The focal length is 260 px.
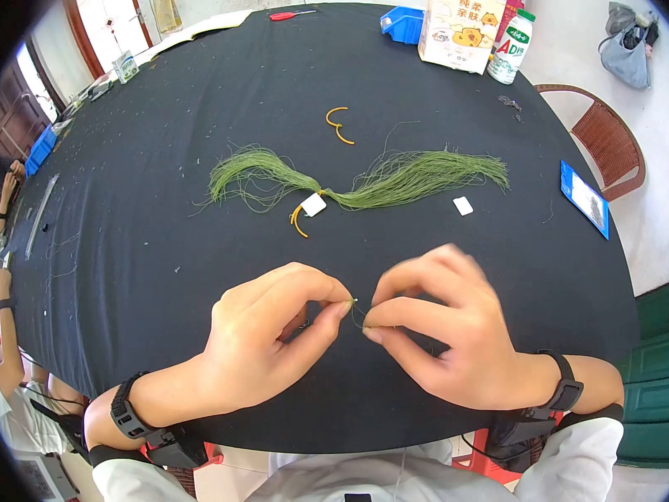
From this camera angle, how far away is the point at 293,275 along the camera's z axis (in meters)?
0.130

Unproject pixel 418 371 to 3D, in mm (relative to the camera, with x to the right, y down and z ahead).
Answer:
(49, 72, 135)

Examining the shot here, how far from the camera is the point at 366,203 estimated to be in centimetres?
25.3

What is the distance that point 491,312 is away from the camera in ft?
0.401

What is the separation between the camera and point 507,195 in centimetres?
26.3

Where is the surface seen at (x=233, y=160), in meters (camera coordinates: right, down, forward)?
(-0.122, -0.107, 0.278)

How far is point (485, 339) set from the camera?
115mm

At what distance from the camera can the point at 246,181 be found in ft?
0.866

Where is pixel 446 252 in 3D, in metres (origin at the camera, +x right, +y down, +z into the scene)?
(0.069, 0.001, 0.150)

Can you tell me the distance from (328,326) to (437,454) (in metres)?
0.401

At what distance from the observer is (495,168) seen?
0.905 feet

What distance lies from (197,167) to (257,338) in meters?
0.258

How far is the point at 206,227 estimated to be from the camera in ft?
0.803

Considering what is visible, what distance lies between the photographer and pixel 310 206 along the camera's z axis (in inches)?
9.87

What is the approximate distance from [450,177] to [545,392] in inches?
9.62

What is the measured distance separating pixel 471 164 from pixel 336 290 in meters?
0.252
